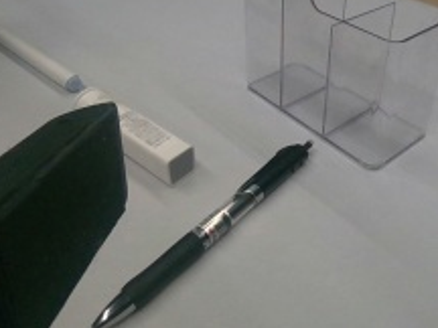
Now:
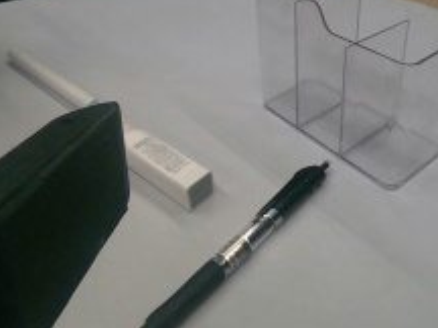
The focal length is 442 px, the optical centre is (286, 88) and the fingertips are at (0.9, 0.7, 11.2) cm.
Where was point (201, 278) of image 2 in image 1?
[180, 249]
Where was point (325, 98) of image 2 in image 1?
[309, 81]
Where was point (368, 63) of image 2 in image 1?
[353, 49]
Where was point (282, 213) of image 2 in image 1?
[264, 189]
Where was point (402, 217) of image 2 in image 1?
[384, 197]
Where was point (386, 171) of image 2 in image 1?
[368, 152]
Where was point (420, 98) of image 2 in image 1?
[404, 81]
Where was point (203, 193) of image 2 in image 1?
[184, 168]
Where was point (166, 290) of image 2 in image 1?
[145, 261]
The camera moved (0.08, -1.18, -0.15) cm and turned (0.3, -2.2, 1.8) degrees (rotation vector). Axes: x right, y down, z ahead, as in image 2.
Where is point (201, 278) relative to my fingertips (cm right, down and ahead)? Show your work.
Same point in image 1: (180, 249)
Lens distortion: small
Corrected for the turn = (180, 249) rotated by (-0.3, 2.2, -1.8) degrees = (203, 253)
Shift in y = 253 - 278 = -25 px
Pixels from centre = 253 - 88 = 165 px
Depth = (focal length * move down - pixels from centre * move ahead) / shift = (442 * (-1.18) - 165 * (-0.15)) / (-25) = (-521.56 - (-24.75)) / (-25) = -496.81 / (-25) = 19.9 cm
Right of the camera = (x - centre x) * depth / focal length = (201 - 286) * 19.9 / 442 = -3.8 cm
Down from the camera = (y - centre y) * depth / focal length = (278 - 88) * 19.9 / 442 = 8.6 cm
Offset = (right, down, depth) - fingertips = (-3.8, 8.6, 19.9) - (0.9, 0.7, 11.2) = (-4.7, 7.9, 8.7) cm
Would closing now pinch that exact spot? no
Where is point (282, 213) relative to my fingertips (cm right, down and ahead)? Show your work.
Same point in image 1: (264, 189)
Lens distortion: small
Corrected for the turn = (264, 189) rotated by (-0.3, 2.2, -1.8) degrees = (284, 192)
Shift in y = 192 - 213 = -21 px
Pixels from centre = 192 - 88 = 104 px
Depth = (focal length * move down - pixels from centre * move ahead) / shift = (442 * (-1.18) - 104 * (-0.15)) / (-21) = (-521.56 - (-15.6)) / (-21) = -505.96 / (-21) = 24.1 cm
Right of the camera = (x - centre x) * depth / focal length = (282 - 286) * 24.1 / 442 = -0.2 cm
Down from the camera = (y - centre y) * depth / focal length = (213 - 88) * 24.1 / 442 = 6.8 cm
Offset = (right, down, depth) - fingertips = (-0.2, 6.8, 24.1) - (0.9, 0.7, 11.2) = (-1.1, 6.1, 12.9) cm
Would closing now pinch that exact spot? no
